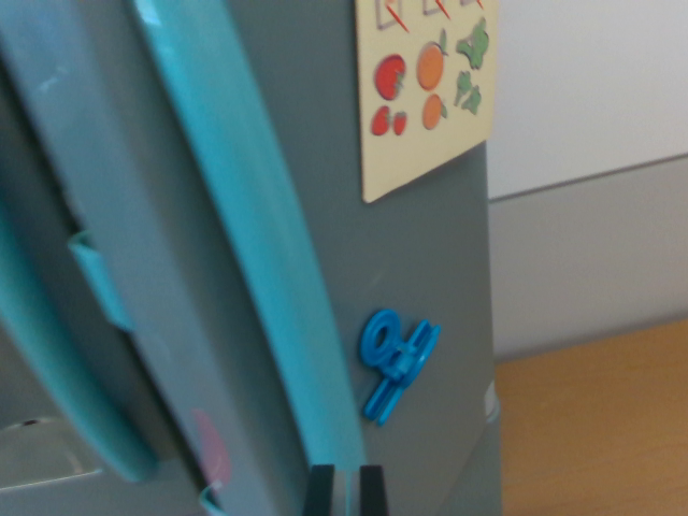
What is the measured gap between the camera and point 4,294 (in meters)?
0.232

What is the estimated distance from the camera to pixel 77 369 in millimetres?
264

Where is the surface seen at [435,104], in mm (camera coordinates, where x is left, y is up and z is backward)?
(-30, 55, -227)

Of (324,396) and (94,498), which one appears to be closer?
(324,396)

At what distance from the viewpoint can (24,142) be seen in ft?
0.749

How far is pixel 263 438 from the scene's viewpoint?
0.663ft

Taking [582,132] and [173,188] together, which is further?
[582,132]

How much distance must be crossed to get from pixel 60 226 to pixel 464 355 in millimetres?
187

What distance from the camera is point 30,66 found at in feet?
0.487

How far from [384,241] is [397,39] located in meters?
0.068

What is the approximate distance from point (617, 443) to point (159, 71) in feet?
1.578

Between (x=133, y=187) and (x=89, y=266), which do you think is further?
(x=89, y=266)

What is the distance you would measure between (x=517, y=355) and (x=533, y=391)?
5.2cm

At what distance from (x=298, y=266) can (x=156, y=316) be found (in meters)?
0.049

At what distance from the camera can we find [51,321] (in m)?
0.247

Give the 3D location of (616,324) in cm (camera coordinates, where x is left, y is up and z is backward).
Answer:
(-24.4, -5.4, -60.2)

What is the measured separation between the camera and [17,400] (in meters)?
0.330

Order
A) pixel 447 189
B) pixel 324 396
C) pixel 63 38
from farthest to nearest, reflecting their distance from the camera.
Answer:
pixel 447 189, pixel 324 396, pixel 63 38

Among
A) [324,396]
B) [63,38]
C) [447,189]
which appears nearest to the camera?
[63,38]

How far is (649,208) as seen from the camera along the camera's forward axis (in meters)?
0.536

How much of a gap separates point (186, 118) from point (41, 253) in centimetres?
12.6

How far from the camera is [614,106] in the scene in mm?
490

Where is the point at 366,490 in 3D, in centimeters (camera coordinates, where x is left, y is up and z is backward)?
(-0.3, -4.5, -13.1)
